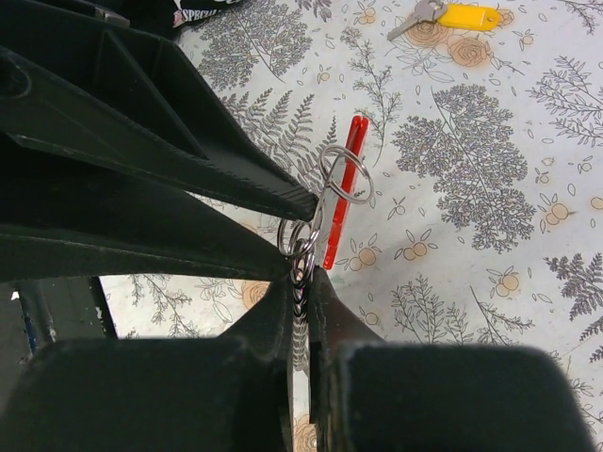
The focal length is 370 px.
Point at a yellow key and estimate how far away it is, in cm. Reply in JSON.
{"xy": [459, 16], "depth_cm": 29.2}
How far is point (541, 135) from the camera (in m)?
0.259
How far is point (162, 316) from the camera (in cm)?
27.7
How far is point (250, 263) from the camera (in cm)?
11.7
